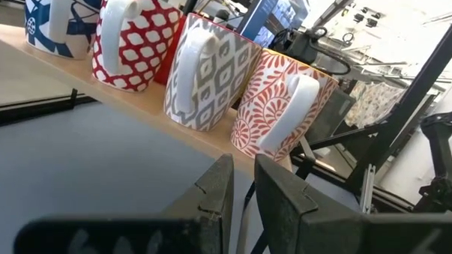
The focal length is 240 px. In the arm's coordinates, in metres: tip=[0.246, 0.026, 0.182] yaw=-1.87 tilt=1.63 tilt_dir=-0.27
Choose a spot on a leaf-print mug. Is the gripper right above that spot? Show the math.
Leaf-print mug: at (289, 90)
Going straight down, the gripper lands: below the image
Error right in the image: about 0.039 m
Error up in the image: about 0.120 m
Image right, in the arm's axes = (cos(yaw), sin(yaw)) = (cos(-1.87), sin(-1.87)) = (-0.295, -0.956)
Image up, in the arm's axes = (-sin(yaw), cos(yaw)) = (0.956, -0.295)
Move = error right * image right + error up * image up = 0.039 * (-0.295, -0.956) + 0.120 * (0.956, -0.295) = (0.103, -0.073) m
New position = tip + move = (0.246, 0.026) + (0.103, -0.073) = (0.349, -0.047) m
Length of the move = sqrt(0.103^2 + (-0.073)^2) = 0.126 m
Lined up (within 0.02 m)? 0.126 >= 0.02, so no
